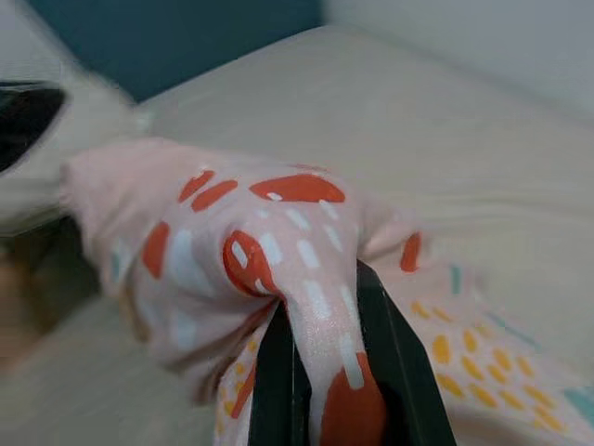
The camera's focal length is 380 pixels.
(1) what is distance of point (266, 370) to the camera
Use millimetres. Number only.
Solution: 67
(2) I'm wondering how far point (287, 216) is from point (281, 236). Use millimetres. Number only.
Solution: 7
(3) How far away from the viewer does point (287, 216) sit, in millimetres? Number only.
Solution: 84
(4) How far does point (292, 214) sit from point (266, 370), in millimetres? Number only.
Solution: 34
